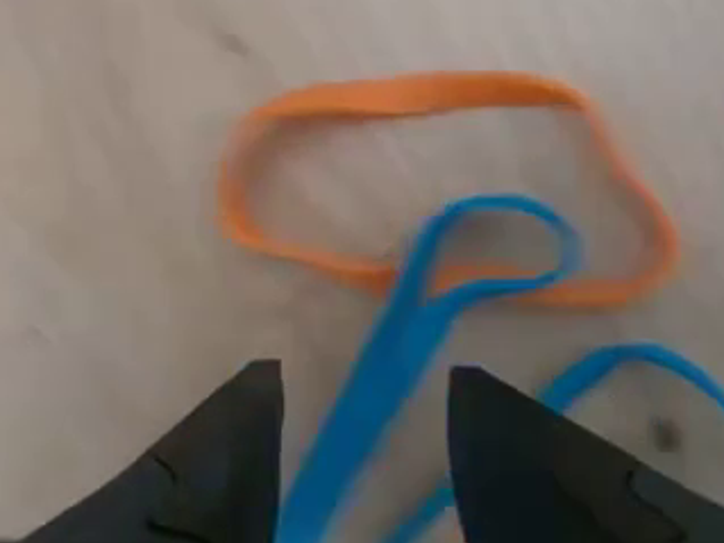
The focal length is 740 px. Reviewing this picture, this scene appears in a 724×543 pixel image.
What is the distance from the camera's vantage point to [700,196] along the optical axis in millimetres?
119

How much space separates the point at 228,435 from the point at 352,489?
0.057m

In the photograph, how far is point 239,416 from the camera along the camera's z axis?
3.21 inches

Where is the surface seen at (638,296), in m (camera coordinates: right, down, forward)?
(0.044, 0.004, 0.121)

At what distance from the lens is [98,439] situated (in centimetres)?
13.4

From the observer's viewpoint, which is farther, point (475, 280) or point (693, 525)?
point (475, 280)

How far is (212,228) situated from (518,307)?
0.178 ft

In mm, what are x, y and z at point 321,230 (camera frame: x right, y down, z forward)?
(-7, -7, 127)

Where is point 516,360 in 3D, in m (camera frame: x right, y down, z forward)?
(0.025, 0.015, 0.124)

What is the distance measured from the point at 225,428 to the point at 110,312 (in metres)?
0.063

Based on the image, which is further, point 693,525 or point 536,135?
point 536,135

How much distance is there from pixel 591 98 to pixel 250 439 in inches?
3.12

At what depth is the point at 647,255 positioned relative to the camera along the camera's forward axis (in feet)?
0.396

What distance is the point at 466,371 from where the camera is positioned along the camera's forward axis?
10.5 cm

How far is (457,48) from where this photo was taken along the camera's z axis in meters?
0.123

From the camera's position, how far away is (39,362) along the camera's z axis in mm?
135

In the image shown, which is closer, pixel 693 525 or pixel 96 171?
pixel 693 525

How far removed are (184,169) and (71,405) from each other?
5.0 centimetres

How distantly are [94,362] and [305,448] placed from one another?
4.2 centimetres

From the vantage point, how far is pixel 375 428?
0.418 ft

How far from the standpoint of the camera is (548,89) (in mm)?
121
